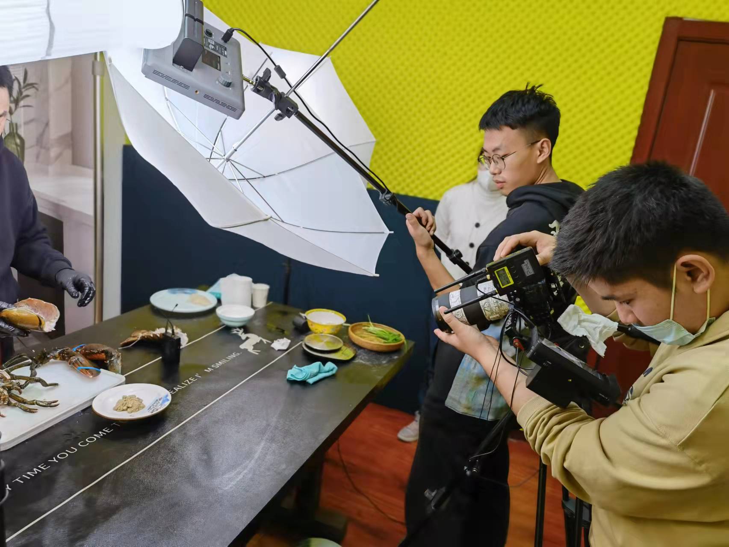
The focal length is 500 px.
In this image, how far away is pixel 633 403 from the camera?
0.92m

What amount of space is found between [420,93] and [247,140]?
152 cm

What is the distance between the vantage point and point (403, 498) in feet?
8.52

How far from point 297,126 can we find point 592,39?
180cm

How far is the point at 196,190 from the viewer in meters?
1.41

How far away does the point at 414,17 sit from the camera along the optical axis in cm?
307

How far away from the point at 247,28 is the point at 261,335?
7.69ft

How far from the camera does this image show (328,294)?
140 inches

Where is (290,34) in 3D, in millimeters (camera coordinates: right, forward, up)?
(-503, 3379, 1624)

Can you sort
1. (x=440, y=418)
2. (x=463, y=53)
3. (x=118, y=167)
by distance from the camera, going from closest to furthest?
(x=440, y=418)
(x=463, y=53)
(x=118, y=167)

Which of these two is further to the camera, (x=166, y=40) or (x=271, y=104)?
(x=271, y=104)

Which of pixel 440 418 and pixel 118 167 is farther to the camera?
pixel 118 167

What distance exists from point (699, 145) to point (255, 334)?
2.54 meters

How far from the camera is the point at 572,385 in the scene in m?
1.08

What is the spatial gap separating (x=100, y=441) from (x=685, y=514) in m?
1.43

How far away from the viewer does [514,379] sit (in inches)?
47.4

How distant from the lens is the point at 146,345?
205cm

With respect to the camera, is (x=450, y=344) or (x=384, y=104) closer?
(x=450, y=344)

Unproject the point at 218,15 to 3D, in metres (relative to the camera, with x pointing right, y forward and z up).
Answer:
(-1.04, 3.54, 1.83)

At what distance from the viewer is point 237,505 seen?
1249 mm

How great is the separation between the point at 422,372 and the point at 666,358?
2.36 meters

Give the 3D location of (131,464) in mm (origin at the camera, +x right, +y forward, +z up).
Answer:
(-631, 1349, -517)

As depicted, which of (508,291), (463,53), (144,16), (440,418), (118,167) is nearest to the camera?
(144,16)
